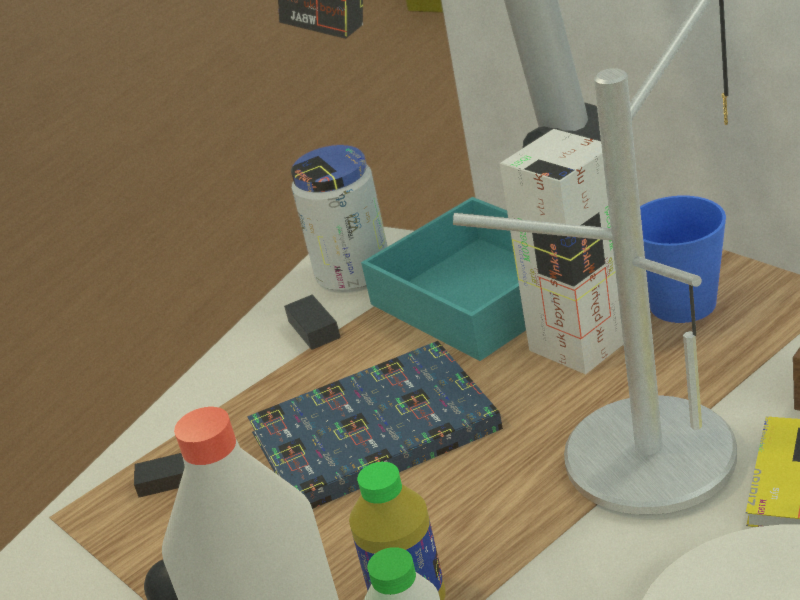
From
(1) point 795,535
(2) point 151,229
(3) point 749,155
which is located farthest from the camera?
(2) point 151,229

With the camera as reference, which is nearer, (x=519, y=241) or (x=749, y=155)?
(x=519, y=241)

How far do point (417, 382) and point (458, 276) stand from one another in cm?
20.1

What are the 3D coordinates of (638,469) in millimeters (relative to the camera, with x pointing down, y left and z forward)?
(136, -191, 1055)

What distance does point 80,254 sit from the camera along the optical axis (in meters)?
3.295

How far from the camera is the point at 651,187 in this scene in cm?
166.4

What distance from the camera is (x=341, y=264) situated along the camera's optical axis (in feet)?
4.486

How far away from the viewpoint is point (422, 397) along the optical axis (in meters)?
1.179

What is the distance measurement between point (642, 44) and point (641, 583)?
783 mm

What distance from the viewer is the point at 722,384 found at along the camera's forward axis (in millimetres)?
1147

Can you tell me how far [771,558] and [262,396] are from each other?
51.1 cm

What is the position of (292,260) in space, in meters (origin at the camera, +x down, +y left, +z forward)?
(-0.092, 0.251, 3.076)

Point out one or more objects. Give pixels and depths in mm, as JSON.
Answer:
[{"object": "cup", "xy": [687, 256], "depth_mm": 1180}, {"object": "bottle", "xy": [393, 523], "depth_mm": 935}]

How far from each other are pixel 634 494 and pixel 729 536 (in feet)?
0.292

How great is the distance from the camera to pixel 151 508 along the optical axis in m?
1.148

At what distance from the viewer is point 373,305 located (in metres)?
1.355

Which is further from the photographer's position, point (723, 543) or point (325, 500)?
point (325, 500)

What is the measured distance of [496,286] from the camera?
1.338m
